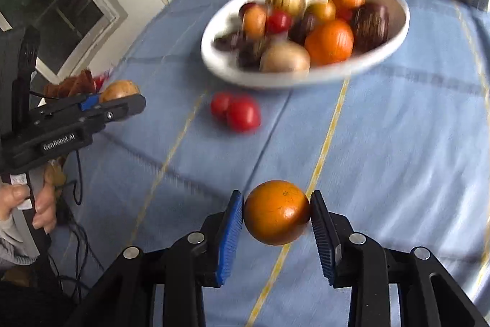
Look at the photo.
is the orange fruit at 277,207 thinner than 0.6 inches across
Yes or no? no
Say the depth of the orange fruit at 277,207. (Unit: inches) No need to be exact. Depth: 4 inches.
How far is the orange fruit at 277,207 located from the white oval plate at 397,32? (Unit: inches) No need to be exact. I get 8 inches.
